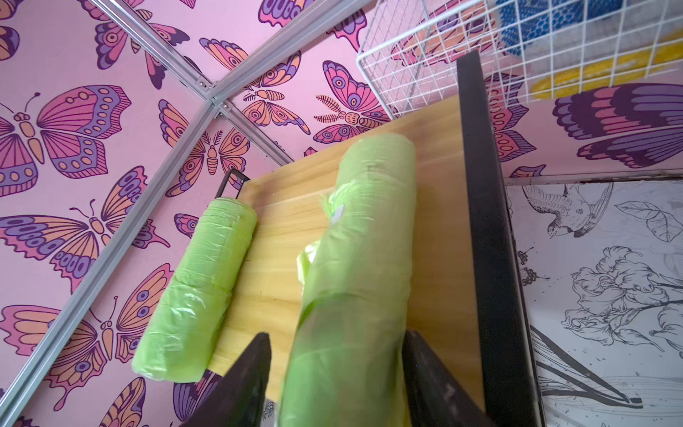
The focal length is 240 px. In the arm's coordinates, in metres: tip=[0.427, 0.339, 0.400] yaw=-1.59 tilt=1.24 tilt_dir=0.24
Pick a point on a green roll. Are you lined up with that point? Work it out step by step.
Green roll: at (176, 344)
Going straight down, the gripper lands at: (336, 346)
Offset right in the picture: about -0.145 m
Offset up in the picture: about 0.017 m
Picture right, in the arm's axes = (cos(yaw), sin(yaw)) = (cos(-1.59), sin(-1.59)) = (-0.019, -1.000)
Picture up, in the arm's axes = (-sin(yaw), cos(yaw)) = (1.000, -0.019)
Move = offset right * picture right + offset up * picture up = -0.145 * (-0.019, -1.000) + 0.017 * (1.000, -0.019) = (0.020, 0.145) m
Target = tip + move = (0.427, 0.339) + (0.020, 0.145) = (0.447, 0.484) m
Length of the move = sqrt(0.020^2 + 0.145^2) = 0.146 m
Lined up (within 0.02 m)? 0.146 >= 0.02, so no
